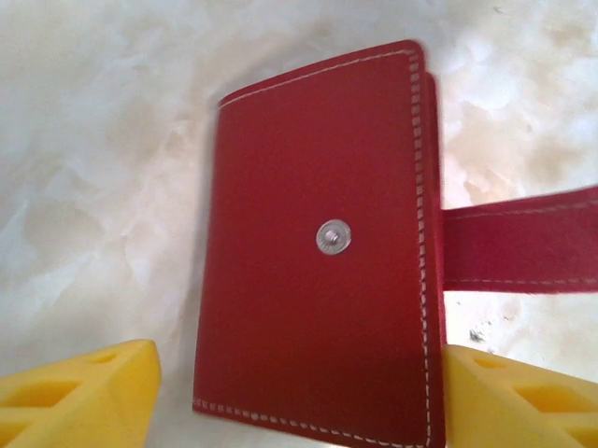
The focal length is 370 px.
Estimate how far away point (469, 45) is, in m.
0.169
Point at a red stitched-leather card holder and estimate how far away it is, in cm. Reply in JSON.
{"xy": [318, 261], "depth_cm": 10.0}
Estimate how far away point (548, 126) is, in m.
0.168
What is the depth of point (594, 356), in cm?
15.0
